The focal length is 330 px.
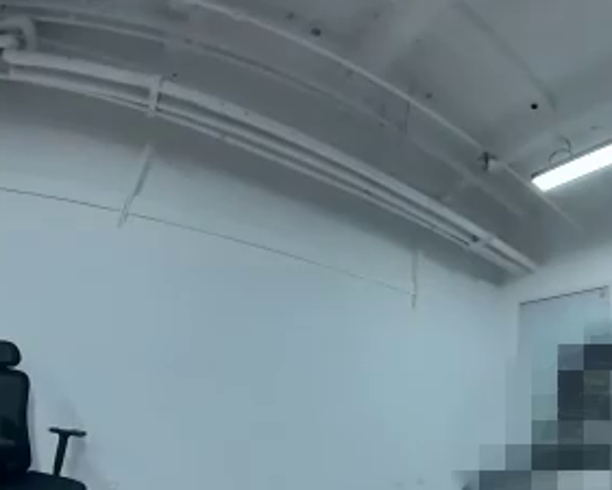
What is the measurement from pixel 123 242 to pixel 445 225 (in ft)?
8.429

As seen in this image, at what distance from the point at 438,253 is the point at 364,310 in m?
1.156

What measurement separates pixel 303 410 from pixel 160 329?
3.834ft

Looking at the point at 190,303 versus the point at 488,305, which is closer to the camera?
the point at 190,303

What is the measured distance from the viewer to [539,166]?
2.902 m

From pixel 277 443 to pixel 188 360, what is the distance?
2.827ft

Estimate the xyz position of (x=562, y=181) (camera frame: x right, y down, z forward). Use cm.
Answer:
(186.1, -62.3, 211.1)

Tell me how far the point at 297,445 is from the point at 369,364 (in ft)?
2.975

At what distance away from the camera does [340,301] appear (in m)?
2.741

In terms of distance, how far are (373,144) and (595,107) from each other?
1.953m

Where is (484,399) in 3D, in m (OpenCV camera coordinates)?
(1.893, 1.591, 2.895)

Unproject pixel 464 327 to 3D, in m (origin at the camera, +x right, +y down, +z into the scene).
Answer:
(1.664, 0.812, 3.140)

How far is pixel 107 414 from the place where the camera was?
6.131 ft

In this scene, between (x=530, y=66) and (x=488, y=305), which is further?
(x=488, y=305)

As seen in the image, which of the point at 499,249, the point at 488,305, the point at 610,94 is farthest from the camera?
the point at 488,305

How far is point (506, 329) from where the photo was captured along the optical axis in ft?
10.598

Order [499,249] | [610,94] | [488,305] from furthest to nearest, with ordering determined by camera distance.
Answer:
[488,305] → [499,249] → [610,94]

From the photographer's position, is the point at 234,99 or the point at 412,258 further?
the point at 412,258

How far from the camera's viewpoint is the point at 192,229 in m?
2.523

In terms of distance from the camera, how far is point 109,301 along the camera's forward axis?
7.066 feet

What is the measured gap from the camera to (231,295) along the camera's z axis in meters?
2.450

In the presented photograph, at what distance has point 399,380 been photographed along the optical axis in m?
2.646

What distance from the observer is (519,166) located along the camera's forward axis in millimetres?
3000
